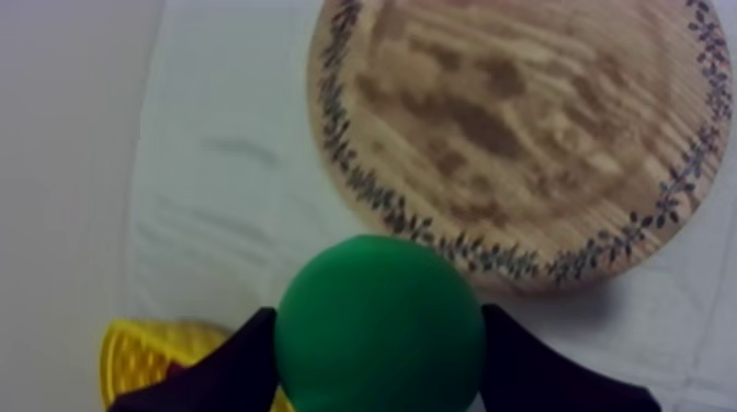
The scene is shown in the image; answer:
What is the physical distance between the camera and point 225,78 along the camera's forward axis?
15.67 inches

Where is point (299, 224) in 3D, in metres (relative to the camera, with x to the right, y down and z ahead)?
(-0.061, 0.013, 0.376)

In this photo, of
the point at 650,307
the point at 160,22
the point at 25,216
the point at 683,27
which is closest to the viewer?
the point at 683,27

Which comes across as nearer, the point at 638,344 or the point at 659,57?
the point at 659,57

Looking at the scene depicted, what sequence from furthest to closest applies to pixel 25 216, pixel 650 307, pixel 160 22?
pixel 160 22, pixel 25 216, pixel 650 307

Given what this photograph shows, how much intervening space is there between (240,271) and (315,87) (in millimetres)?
201

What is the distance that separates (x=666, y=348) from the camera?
244mm

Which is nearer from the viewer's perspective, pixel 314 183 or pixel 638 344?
pixel 638 344

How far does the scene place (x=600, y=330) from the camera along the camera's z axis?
0.269m

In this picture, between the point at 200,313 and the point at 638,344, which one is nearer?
the point at 638,344

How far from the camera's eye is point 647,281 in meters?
0.254

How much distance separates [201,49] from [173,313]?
312 millimetres

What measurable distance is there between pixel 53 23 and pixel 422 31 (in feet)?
1.148

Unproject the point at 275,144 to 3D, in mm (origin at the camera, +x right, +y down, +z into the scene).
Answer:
(-84, -60, 378)

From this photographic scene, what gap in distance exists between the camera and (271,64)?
37.1 cm

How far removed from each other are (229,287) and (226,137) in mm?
155

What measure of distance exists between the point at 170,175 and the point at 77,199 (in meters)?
0.115

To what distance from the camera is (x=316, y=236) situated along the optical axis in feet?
1.208

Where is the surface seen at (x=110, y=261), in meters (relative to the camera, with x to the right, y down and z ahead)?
(-0.301, 0.060, 0.426)

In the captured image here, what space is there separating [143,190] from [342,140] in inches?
10.87

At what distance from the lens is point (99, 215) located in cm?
40.2

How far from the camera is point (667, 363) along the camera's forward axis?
24.2 cm

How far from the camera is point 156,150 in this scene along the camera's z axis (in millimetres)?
446
